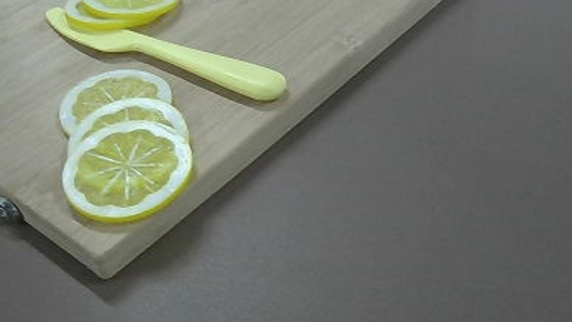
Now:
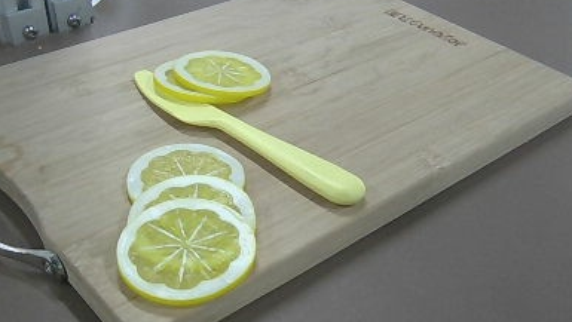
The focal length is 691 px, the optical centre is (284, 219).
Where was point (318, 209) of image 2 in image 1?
[246, 109]
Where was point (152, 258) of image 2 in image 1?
[97, 184]
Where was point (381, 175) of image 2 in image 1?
[300, 66]
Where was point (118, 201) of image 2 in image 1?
[55, 138]
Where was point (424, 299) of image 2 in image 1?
[356, 171]
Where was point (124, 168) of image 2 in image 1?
[55, 106]
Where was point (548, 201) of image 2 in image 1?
[461, 59]
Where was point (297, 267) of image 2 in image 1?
[235, 166]
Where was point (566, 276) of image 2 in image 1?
[483, 125]
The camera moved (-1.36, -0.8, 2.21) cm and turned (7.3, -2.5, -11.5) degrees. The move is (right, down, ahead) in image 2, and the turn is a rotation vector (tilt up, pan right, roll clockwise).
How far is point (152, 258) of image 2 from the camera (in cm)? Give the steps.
Same point in image 1: (97, 184)
Lens distortion: small
Corrected for the turn = (97, 184) rotated by (-7.3, 2.5, 11.5) degrees = (131, 238)
Disparity in x = 131 - 152 = -21 px
Pixels from centre = 131 - 284 = -153 px
Depth = (focal length * move right - pixels from centre * move ahead) / disparity = (691 * (-1.36) - (-153) * 2.21) / (-21) = (-939.76 - (-338.13)) / (-21) = -601.63 / (-21) = 28.6 cm
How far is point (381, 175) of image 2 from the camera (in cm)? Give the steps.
Same point in image 1: (300, 66)
Lens distortion: small
Corrected for the turn = (300, 66) rotated by (-7.3, 2.5, 11.5) degrees = (350, 165)
Disparity in x = 350 - 381 = -31 px
Pixels from centre = 350 - 284 = 66 px
Depth = (focal length * move right - pixels from centre * move ahead) / disparity = (691 * (-1.36) - 66 * 2.21) / (-31) = (-939.76 - 145.86) / (-31) = -1085.62 / (-31) = 35.0 cm
